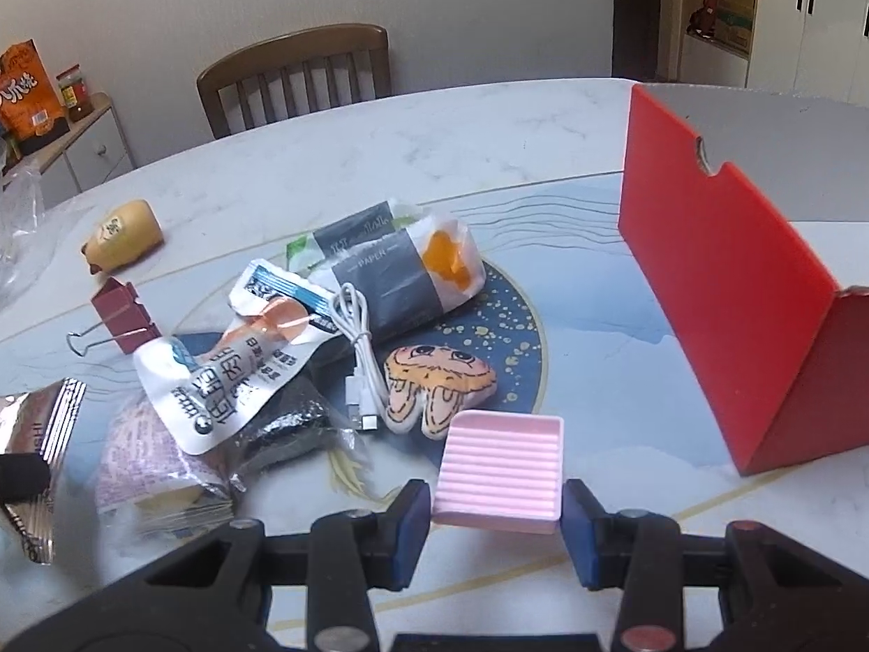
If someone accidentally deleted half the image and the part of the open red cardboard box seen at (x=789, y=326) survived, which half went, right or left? Left.
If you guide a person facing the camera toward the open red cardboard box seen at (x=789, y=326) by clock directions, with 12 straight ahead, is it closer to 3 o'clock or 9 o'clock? 9 o'clock.
